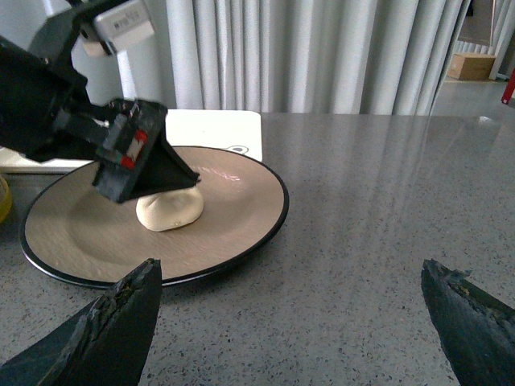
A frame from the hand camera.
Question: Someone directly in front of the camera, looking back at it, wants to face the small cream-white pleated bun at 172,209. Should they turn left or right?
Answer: right

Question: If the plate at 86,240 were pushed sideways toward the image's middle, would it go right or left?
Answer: right

